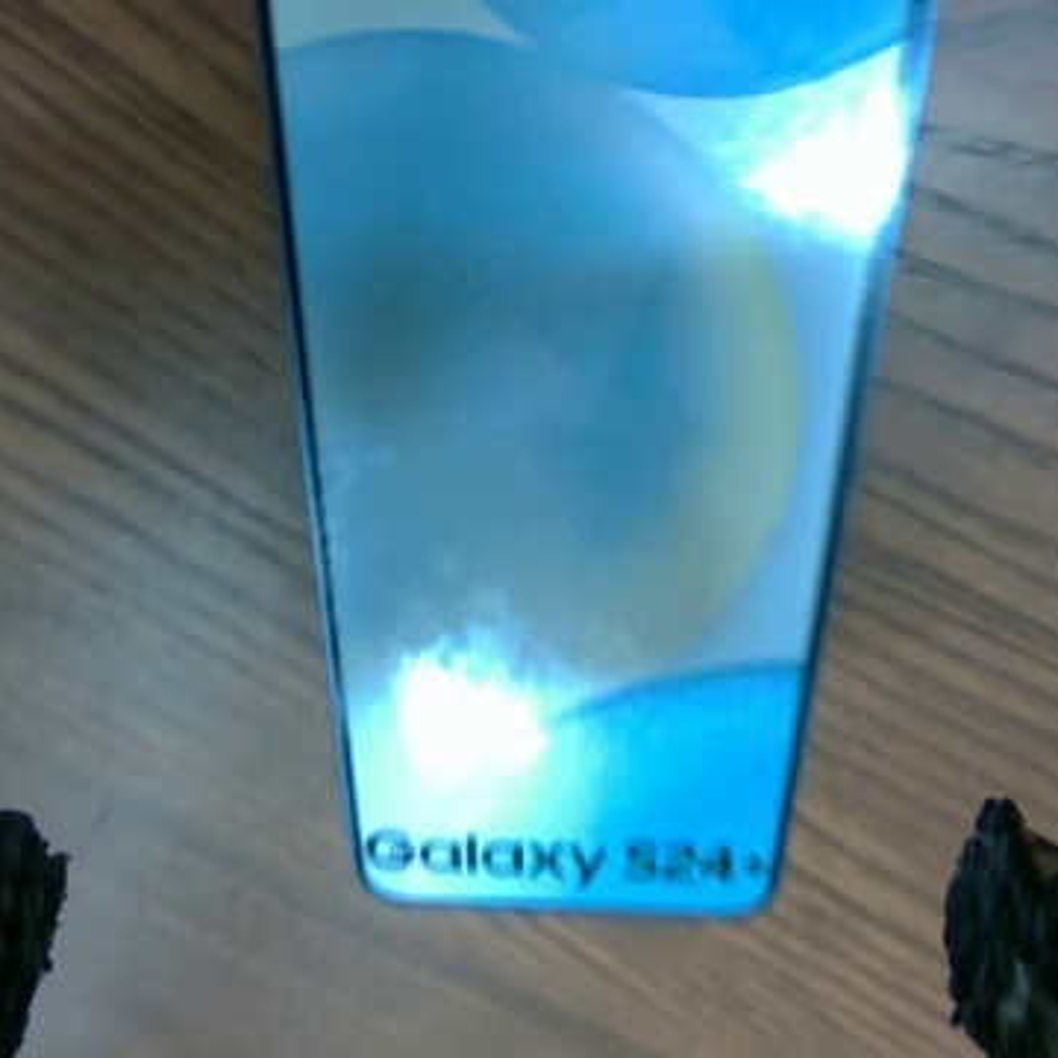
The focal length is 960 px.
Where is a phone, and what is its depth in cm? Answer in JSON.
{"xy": [595, 174], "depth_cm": 11.6}
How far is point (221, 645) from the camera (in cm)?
16.2
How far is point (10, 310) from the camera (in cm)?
13.7
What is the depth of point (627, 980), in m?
0.196
